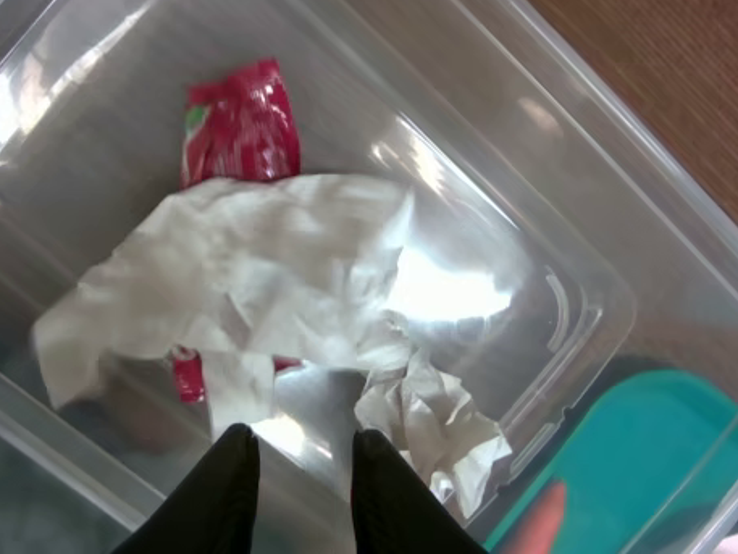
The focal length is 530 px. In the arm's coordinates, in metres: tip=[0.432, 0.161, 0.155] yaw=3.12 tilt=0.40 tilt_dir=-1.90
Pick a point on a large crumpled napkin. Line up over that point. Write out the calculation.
Large crumpled napkin: at (257, 280)
Where the gripper would land: (269, 332)
Gap right in the picture ≈ -0.004 m
Gap up in the picture ≈ 0.020 m
Picture right, in the arm's axes = (cos(yaw), sin(yaw)) = (cos(3.12), sin(3.12)) = (-1.000, 0.022)
Picture up, in the arm's axes = (-sin(yaw), cos(yaw)) = (-0.022, -1.000)
Move = gap right · picture right + gap up · picture up = -0.004 · (-1.000, 0.022) + 0.020 · (-0.022, -1.000) = (0.004, -0.020) m
Goal = tip + move = (0.432, 0.161) + (0.004, -0.020) = (0.436, 0.141) m
Distance to move = √(0.004² + (-0.020)²) = 0.02040 m
Lined up to begin with (within 0.02 m)? 0.02040 ≥ 0.02, so no
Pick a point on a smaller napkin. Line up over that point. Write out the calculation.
Smaller napkin: at (436, 417)
Where the gripper would land: (269, 332)
Gap right in the picture ≈ 0.069 m
Gap up in the picture ≈ -0.038 m
Picture right, in the arm's axes = (cos(yaw), sin(yaw)) = (cos(3.12), sin(3.12)) = (-1.000, 0.022)
Picture up, in the arm's axes = (-sin(yaw), cos(yaw)) = (-0.022, -1.000)
Move = gap right · picture right + gap up · picture up = 0.069 · (-1.000, 0.022) + (-0.038) · (-0.022, -1.000) = (-0.068, 0.040) m
Goal = tip + move = (0.432, 0.161) + (-0.068, 0.040) = (0.364, 0.201) m
Distance to move = √((-0.068)² + 0.040²) = 0.079 m
Lined up to begin with (within 0.02 m)? 0.079 ≥ 0.02, so no
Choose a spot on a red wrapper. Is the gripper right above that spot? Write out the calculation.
Red wrapper: at (241, 126)
Where the gripper would land: (269, 332)
Gap right in the picture ≈ -0.011 m
Gap up in the picture ≈ 0.079 m
Picture right, in the arm's axes = (cos(yaw), sin(yaw)) = (cos(3.12), sin(3.12)) = (-1.000, 0.022)
Picture up, in the arm's axes = (-sin(yaw), cos(yaw)) = (-0.022, -1.000)
Move = gap right · picture right + gap up · picture up = -0.011 · (-1.000, 0.022) + 0.079 · (-0.022, -1.000) = (0.009, -0.079) m
Goal = tip + move = (0.432, 0.161) + (0.009, -0.079) = (0.441, 0.082) m
Distance to move = √(0.009² + (-0.079)²) = 0.080 m
Lined up (within 0.02 m)? 0.080 ≥ 0.02, so no
